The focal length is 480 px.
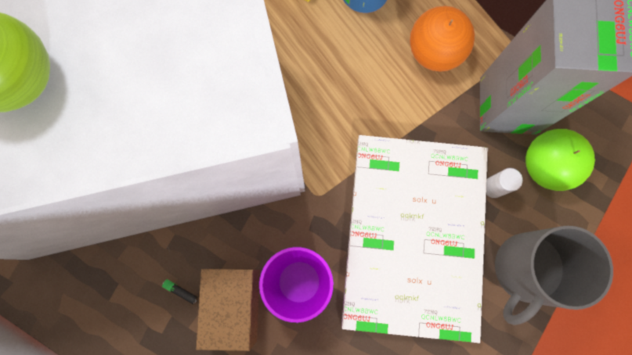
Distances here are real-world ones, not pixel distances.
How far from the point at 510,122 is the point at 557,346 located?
87.5cm

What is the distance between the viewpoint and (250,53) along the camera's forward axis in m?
0.386

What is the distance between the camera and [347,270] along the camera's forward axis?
1.881 feet

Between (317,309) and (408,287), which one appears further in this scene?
(408,287)

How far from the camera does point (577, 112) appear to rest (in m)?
0.631

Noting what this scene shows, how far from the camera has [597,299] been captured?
1.600ft

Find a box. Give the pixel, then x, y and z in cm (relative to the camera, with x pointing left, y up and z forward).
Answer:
(228, 310), at (9.5, -14.3, 51.9)

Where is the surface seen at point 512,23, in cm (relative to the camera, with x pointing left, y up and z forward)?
(-48.4, 38.1, 118.6)

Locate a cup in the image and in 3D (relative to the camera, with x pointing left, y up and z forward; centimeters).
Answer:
(296, 285), at (2.4, -13.1, 58.6)

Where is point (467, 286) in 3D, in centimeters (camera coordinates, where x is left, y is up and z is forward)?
(-17.9, -13.0, 56.8)

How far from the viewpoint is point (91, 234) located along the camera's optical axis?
52.9 centimetres

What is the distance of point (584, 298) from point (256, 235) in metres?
0.376

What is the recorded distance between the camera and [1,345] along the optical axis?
54.2cm

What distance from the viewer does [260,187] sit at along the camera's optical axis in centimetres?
49.8

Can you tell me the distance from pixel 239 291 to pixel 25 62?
0.984 ft

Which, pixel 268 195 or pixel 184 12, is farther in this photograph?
pixel 268 195

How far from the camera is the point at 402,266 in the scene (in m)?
0.573

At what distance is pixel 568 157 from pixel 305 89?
330 mm

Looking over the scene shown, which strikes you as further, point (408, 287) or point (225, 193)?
point (408, 287)

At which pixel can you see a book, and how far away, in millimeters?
(417, 239), 579 millimeters
